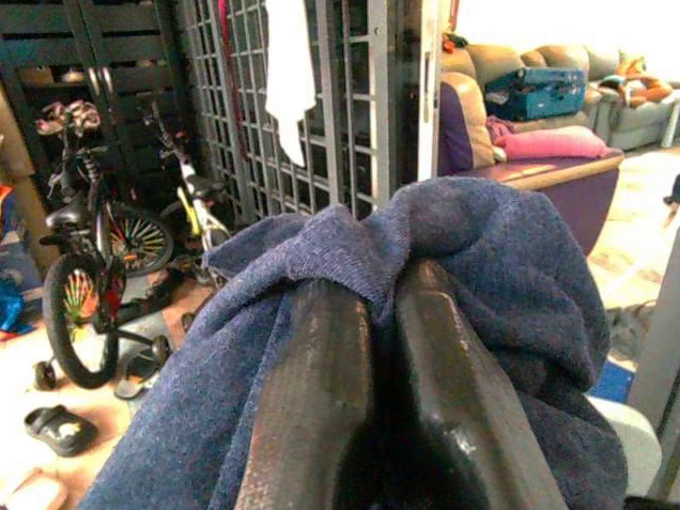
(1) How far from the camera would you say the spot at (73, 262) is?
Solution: Estimated at 1190 mm.
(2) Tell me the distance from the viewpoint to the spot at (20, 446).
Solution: About 1073 mm.
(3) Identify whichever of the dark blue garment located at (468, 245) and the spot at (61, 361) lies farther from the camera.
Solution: I'd go with the spot at (61, 361).
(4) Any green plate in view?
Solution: no
